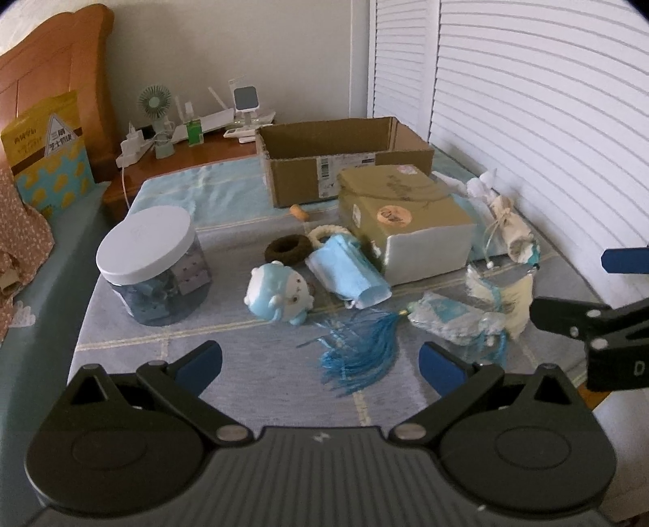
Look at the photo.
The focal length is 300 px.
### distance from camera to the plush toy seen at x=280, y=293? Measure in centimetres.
Around 22.2 centimetres.

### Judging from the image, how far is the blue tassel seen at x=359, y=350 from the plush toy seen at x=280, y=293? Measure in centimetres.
They're about 7.4 centimetres apart.

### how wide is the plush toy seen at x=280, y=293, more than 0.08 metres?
No

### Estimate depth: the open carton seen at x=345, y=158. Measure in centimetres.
Close to 34.6 centimetres.

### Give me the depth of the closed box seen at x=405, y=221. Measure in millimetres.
It's 246 millimetres away.

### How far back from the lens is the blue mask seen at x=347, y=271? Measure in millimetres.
It's 241 millimetres away.

